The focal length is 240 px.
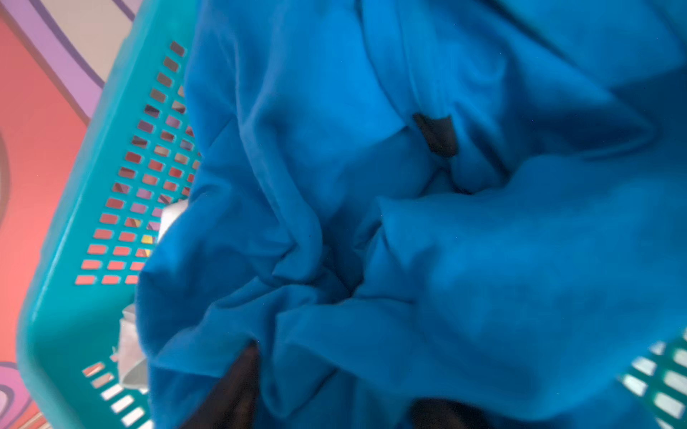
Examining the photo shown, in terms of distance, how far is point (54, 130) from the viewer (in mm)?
166

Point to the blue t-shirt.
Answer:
(409, 241)

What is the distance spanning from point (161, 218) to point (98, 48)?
0.375 feet

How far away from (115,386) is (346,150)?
19.1 centimetres

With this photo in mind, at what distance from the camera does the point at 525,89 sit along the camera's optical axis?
0.07 metres

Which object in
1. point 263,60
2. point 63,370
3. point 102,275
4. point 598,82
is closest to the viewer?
point 598,82

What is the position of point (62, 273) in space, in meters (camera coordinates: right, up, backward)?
(-0.170, -0.036, -0.152)

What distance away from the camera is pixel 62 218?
0.15 metres

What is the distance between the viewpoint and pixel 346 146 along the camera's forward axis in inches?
3.90

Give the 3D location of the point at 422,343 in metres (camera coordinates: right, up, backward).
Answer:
(0.027, -0.036, -0.071)

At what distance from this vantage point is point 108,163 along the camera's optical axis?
0.506 feet

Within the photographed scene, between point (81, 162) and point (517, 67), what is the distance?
228 millimetres

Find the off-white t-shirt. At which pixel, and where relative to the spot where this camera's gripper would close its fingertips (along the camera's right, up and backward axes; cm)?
(130, 345), offset (-13.1, -3.1, -6.4)

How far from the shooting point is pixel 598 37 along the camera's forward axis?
63mm

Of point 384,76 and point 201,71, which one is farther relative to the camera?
point 201,71

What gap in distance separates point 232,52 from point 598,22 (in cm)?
11.6

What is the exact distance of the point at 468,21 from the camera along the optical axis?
0.08 metres

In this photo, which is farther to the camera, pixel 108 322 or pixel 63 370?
pixel 108 322

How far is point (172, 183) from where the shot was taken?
18.8 centimetres
